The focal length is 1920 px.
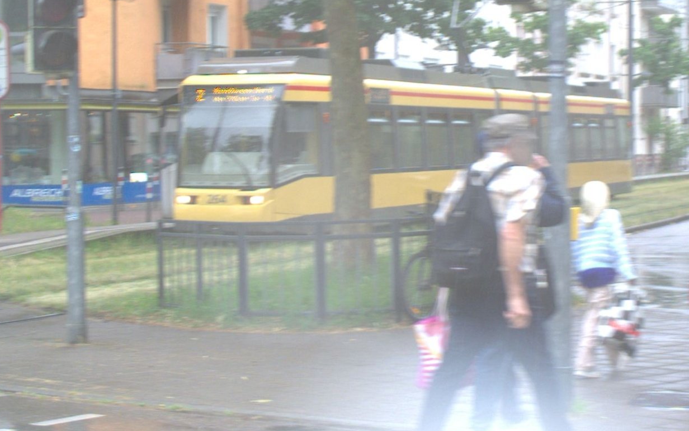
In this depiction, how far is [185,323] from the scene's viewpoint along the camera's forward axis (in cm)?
1832

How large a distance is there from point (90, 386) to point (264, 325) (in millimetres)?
4335

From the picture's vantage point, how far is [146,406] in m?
12.4

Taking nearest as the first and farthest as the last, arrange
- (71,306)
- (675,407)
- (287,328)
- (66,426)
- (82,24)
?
(66,426) → (675,407) → (287,328) → (71,306) → (82,24)

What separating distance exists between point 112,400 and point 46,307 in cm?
826

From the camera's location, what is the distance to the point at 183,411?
1197 centimetres

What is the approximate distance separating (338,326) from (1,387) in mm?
4427

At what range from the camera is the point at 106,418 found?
11557 millimetres

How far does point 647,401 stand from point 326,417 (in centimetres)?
217

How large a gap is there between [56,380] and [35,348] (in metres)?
2.03

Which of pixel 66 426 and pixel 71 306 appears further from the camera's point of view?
pixel 71 306

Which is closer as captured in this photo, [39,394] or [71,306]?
[39,394]

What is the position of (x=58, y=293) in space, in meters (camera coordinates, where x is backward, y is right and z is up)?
(-21.96, -3.29, -0.89)

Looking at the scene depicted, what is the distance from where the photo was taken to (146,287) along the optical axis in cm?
2309

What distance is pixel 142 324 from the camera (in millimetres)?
18696

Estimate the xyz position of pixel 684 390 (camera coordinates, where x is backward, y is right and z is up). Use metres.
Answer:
(-12.93, 2.27, -1.16)

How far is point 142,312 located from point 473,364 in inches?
422

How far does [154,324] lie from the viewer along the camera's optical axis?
1843cm

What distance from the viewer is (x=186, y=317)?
60.5ft

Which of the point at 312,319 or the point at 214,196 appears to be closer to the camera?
the point at 312,319

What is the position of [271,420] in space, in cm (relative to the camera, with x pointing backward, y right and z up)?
(-1155, -44, -122)

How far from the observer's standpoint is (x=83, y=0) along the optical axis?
46095mm

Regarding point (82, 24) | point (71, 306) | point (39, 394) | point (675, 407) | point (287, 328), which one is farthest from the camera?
point (82, 24)
